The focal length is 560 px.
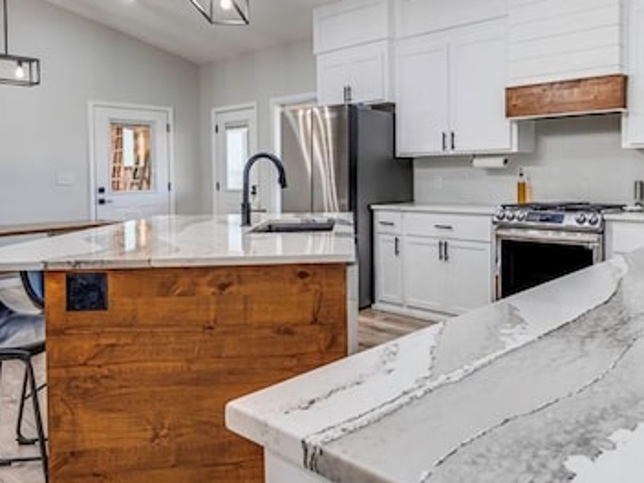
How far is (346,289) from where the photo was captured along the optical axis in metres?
1.86

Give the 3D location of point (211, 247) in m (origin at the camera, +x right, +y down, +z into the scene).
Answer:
(-0.36, 0.01, 1.99)

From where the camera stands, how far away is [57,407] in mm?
1913

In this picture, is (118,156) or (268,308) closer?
(268,308)

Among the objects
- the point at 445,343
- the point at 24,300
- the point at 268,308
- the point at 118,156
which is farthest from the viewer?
the point at 118,156

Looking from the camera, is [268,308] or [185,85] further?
[185,85]

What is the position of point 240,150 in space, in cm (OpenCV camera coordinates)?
(-96, -113, 700)

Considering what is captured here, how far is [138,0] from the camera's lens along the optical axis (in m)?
5.79

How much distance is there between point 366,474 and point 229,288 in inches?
54.6

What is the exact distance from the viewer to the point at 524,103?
3521 millimetres

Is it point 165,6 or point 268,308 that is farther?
point 165,6

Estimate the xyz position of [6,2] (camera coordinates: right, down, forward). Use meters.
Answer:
(-3.06, -2.38, 5.81)

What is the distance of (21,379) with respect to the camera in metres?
3.59

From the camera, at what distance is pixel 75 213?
665 centimetres

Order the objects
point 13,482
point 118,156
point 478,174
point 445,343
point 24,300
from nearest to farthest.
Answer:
point 445,343 → point 13,482 → point 478,174 → point 24,300 → point 118,156

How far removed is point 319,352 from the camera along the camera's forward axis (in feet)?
6.09

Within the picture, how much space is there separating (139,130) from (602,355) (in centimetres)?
705

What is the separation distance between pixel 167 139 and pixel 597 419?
7219 mm

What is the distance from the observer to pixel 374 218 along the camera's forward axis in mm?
4511

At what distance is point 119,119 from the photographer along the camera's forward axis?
6.90 m

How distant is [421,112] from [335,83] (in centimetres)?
92

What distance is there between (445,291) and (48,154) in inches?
183

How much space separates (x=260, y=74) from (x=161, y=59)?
1.44m
